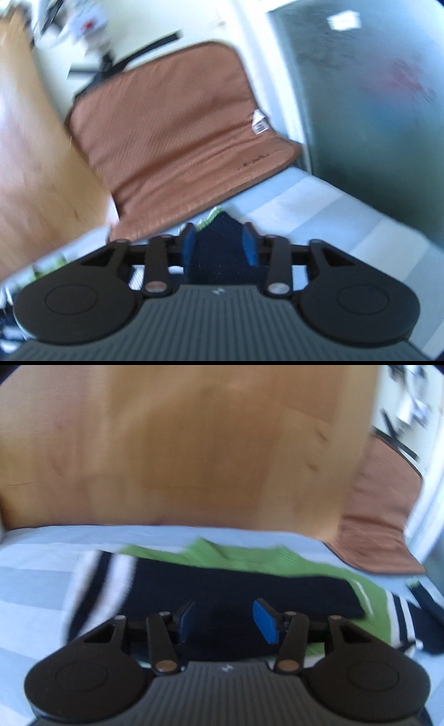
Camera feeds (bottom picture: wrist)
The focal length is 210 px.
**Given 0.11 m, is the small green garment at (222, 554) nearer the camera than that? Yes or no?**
No.

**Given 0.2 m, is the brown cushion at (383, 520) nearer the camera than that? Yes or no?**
No.

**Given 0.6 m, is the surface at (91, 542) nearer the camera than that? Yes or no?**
Yes.

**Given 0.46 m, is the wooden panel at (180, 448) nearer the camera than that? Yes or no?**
Yes.

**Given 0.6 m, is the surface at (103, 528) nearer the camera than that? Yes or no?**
Yes.

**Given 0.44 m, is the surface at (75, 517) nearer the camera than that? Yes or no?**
Yes.

